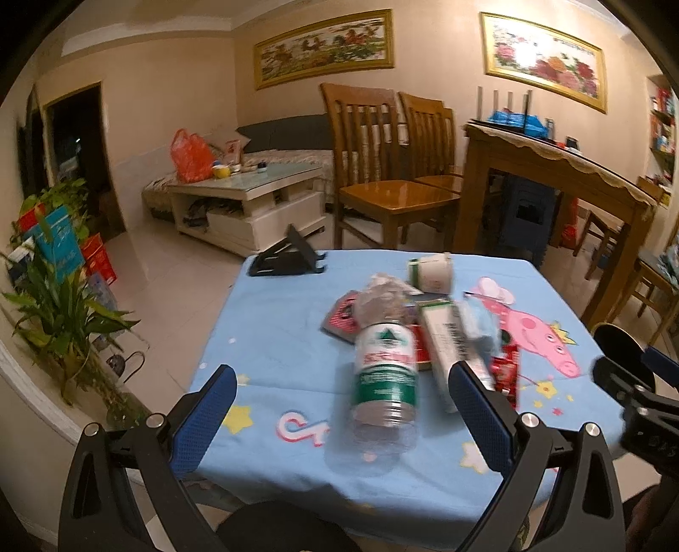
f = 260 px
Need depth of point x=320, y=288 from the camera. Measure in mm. Approximately 435 mm.
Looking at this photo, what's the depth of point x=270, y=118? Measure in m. Approximately 2.695 m.
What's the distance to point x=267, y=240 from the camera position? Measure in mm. Approximately 1368 mm.
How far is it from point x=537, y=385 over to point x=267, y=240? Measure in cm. Approximately 135.8 cm.
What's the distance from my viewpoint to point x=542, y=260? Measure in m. Approximately 1.293 m.
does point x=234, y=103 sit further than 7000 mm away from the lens No.
